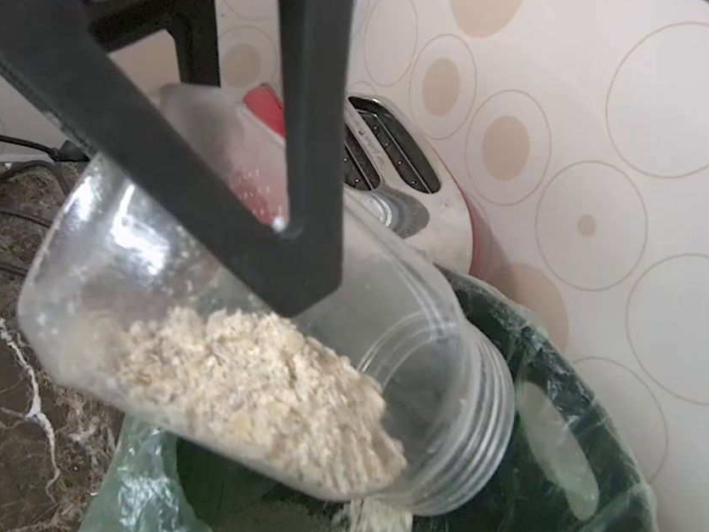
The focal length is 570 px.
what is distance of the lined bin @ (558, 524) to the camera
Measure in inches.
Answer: 10.6
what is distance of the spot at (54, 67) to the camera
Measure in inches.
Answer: 3.0
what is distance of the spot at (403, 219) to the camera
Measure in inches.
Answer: 17.8
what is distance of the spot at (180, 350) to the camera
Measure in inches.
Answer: 5.0
